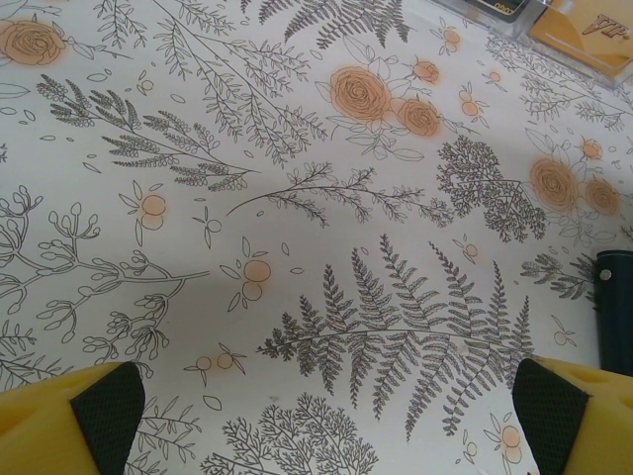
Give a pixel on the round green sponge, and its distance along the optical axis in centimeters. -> I can't tell, because I don't see any round green sponge.
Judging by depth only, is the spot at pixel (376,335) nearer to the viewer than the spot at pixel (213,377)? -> no
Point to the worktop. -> (297,198)
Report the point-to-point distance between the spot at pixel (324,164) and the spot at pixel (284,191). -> They're about 3.0 cm apart.
